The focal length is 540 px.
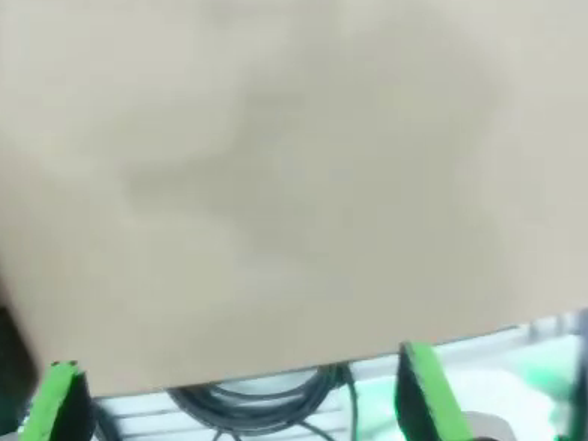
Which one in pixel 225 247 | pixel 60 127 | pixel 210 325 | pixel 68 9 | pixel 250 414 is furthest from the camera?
pixel 250 414

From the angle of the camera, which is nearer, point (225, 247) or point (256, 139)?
point (256, 139)

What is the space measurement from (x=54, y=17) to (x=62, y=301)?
16.1cm

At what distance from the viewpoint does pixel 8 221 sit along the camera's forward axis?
0.27 metres

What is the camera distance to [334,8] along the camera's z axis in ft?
0.76

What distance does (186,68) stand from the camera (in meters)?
0.24

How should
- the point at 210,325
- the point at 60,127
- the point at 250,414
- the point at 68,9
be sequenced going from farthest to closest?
the point at 250,414 → the point at 210,325 → the point at 60,127 → the point at 68,9

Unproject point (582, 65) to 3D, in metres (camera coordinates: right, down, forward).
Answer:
(0.146, -0.078, 0.238)

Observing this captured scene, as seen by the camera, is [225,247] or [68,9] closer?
[68,9]

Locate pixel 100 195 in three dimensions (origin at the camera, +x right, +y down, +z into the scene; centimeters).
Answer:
(-9.9, -1.4, 26.6)

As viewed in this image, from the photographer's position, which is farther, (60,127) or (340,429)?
(340,429)

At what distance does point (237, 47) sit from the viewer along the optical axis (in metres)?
0.24

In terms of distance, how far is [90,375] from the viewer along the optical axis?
317 millimetres

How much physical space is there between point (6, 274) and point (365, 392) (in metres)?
0.35

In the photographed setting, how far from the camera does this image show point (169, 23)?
23.2 cm

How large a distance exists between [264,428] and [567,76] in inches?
16.51

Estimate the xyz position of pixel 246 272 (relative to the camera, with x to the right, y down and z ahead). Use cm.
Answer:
(-2.5, 2.8, 28.5)

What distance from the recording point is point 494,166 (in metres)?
0.26

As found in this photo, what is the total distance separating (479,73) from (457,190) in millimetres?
60

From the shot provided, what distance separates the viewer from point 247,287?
28.9cm

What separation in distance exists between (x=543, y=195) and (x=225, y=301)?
0.18 metres

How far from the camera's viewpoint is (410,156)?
259mm

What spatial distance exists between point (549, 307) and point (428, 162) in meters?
0.12
